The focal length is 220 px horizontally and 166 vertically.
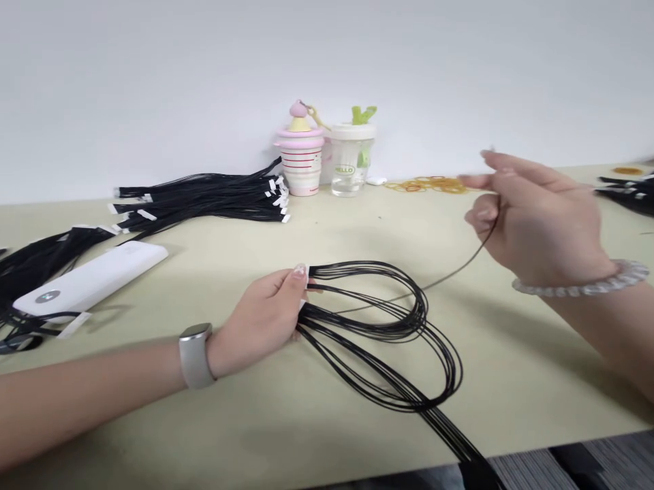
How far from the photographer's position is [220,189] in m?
0.473

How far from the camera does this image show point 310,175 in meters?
0.480

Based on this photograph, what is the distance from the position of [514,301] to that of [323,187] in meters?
0.453

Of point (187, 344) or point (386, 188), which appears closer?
point (187, 344)

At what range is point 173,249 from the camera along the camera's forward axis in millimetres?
334

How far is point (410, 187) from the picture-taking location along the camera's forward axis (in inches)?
22.47

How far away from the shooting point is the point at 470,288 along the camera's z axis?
284mm

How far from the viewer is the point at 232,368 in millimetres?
163

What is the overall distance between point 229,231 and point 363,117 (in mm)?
373

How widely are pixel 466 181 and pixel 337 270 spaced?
0.510 ft

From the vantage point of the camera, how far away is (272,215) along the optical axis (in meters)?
0.428

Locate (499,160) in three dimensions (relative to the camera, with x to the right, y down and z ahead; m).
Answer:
(0.141, -0.093, 0.194)

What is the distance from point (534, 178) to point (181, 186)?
582mm

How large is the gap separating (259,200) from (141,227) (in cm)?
22.6

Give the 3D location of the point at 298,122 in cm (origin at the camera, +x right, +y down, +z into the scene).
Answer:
(-5.5, -30.8, 41.4)

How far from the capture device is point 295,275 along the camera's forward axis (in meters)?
0.205

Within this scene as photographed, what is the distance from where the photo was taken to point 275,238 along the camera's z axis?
363 mm

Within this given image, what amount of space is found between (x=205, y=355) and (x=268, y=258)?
0.602 feet

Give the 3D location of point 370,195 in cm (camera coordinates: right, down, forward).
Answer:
(10.1, -15.8, 53.6)
